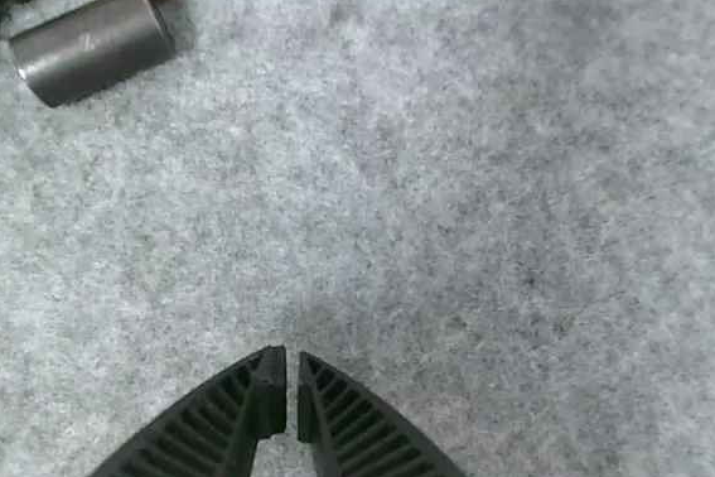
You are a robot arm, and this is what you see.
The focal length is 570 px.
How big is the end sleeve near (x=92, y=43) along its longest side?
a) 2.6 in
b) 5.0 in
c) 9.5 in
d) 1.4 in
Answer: d
